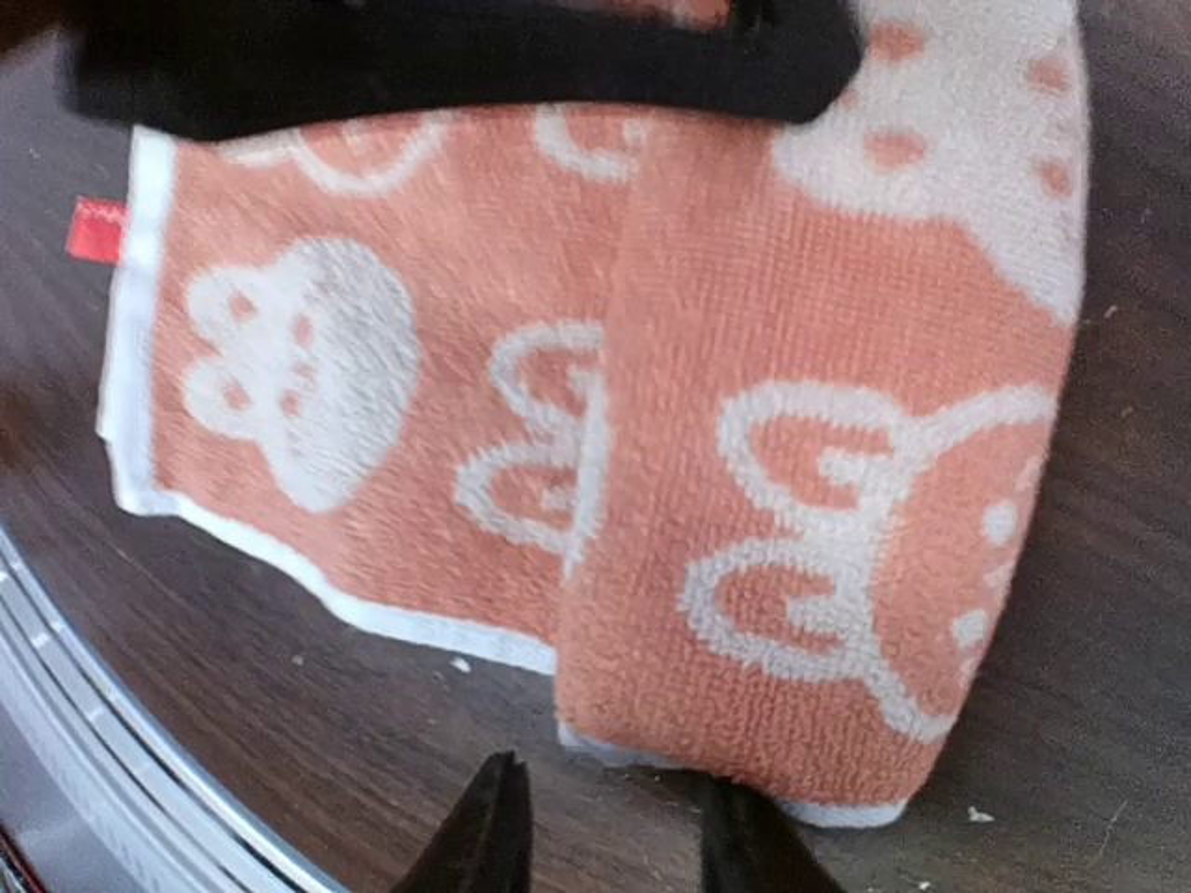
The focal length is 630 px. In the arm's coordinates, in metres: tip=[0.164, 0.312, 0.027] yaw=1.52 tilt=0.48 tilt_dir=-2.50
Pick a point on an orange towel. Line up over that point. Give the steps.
Orange towel: at (659, 408)
Where the gripper would land: (649, 723)
Offset right in the picture: about 0.008 m
Offset up in the picture: about 0.059 m
Picture right, in the arm's axes = (cos(yaw), sin(yaw)) = (cos(1.52), sin(1.52)) = (0.051, 0.999)
Picture up, in the arm's axes = (-sin(yaw), cos(yaw)) = (-0.999, 0.051)
Move = offset right * picture right + offset up * picture up = 0.008 * (0.051, 0.999) + 0.059 * (-0.999, 0.051) = (-0.059, 0.011) m
Goal = tip + move = (0.164, 0.312) + (-0.059, 0.011) = (0.105, 0.323) m
Distance to move = sqrt((-0.059)^2 + 0.011^2) = 0.060 m
Lined up before the move (within 0.02 m)? 0.060 >= 0.02, so no
